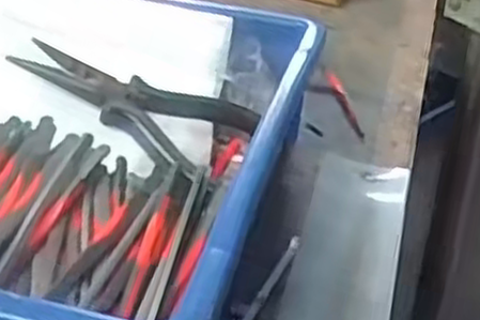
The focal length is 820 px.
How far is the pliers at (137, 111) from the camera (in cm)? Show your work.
Edge pixels: (7, 56), (251, 135)
True size across the view ≈ 14.9 cm
Apparent size = sqrt((251 - 7)^2 + (135 - 56)^2) = 256 px
Depth = focal length * true size / apparent size = 820 * 14.9 / 256 = 47.7 cm
